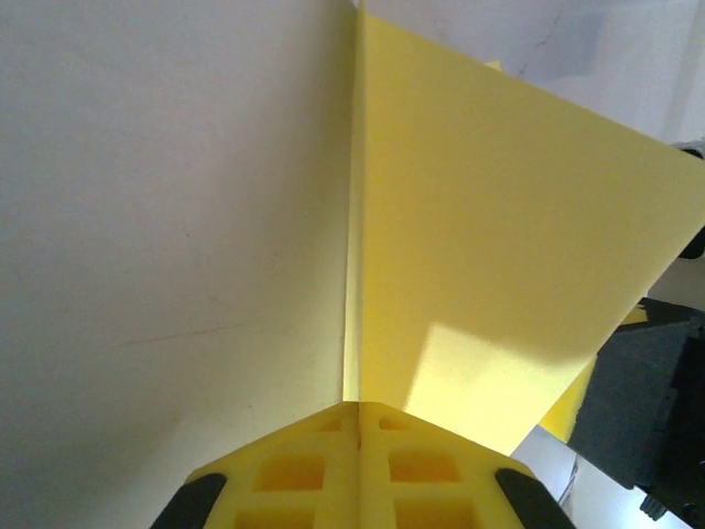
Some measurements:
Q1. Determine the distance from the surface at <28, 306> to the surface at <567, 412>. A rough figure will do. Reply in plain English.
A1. In the real scene, the surface at <28, 306> and the surface at <567, 412> are separated by 6 inches, point to point.

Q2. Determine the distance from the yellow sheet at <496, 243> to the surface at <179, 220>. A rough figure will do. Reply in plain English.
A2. In the real scene, the yellow sheet at <496, 243> and the surface at <179, 220> are separated by 3 inches, point to point.

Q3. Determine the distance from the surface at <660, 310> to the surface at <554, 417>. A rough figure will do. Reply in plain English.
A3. In the real scene, the surface at <660, 310> and the surface at <554, 417> are separated by 2 inches, point to point.

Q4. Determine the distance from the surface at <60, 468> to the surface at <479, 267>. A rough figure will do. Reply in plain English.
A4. In the real scene, the surface at <60, 468> and the surface at <479, 267> are separated by 4 inches, point to point.

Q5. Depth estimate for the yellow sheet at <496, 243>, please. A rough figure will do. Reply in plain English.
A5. The picture puts the yellow sheet at <496, 243> at a depth of 4 inches.

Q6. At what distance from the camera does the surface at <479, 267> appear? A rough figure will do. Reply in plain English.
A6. The estimated depth of the surface at <479, 267> from the camera is 5 inches.

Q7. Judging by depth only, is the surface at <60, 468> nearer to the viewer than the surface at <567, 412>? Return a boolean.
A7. true

